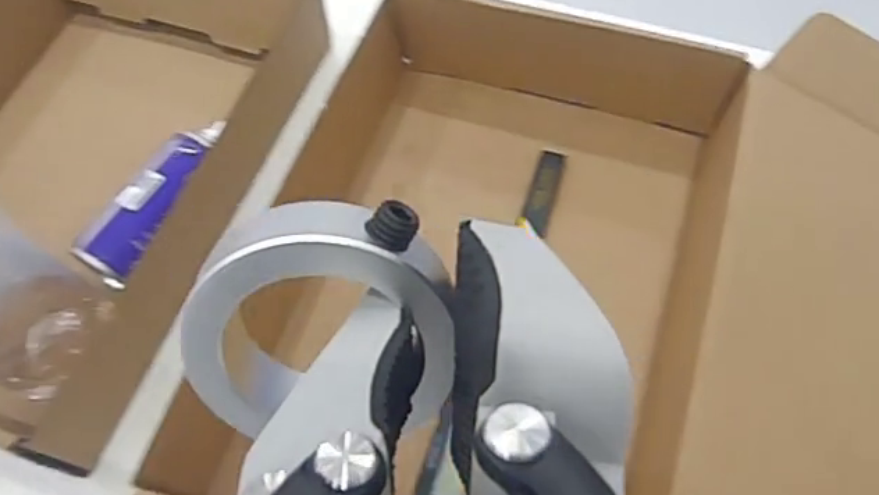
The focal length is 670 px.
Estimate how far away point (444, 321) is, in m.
0.123
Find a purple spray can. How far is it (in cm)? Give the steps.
Location: (153, 203)
Edges: (97, 271), (182, 134)
Apparent size = √((182 − 97)² + (271 − 134)²) = 161 px
Physical size ≈ 9.0 cm
Depth = focal length × physical size / apparent size = 670 × 9.0 / 161 = 37.5 cm
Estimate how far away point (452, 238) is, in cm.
39.1
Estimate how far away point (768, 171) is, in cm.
33.0
